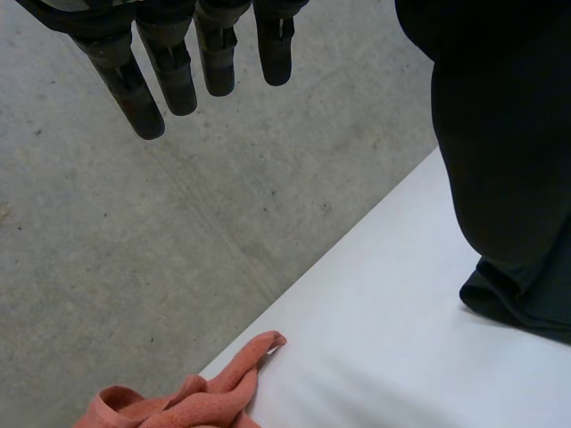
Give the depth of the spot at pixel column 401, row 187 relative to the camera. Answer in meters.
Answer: 0.790 m
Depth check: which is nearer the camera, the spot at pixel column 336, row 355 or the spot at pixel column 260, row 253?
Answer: the spot at pixel column 336, row 355
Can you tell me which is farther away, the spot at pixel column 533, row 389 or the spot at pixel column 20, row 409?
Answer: the spot at pixel column 20, row 409
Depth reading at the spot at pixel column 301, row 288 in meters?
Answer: 0.646 m
